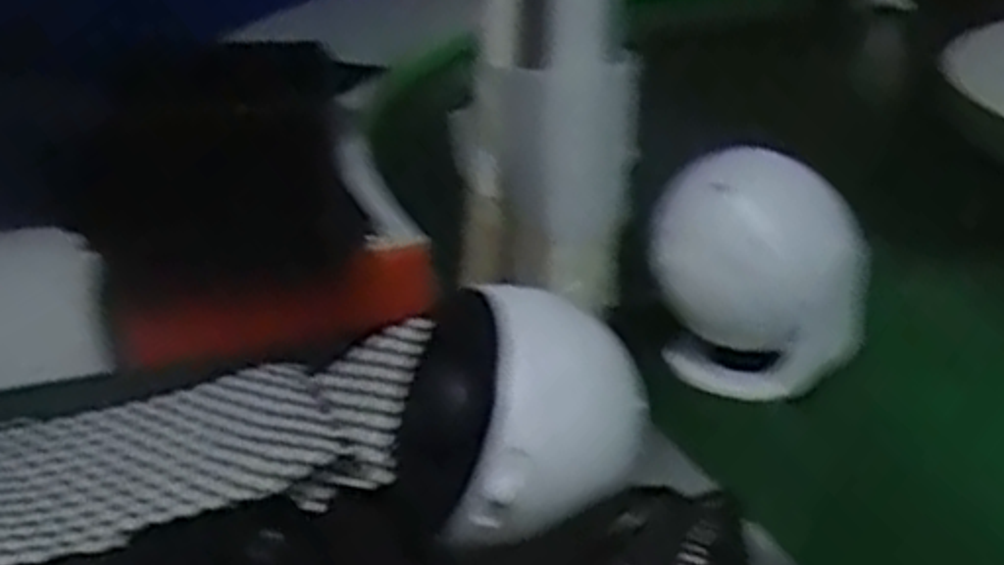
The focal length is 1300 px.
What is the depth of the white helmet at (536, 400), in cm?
48.1
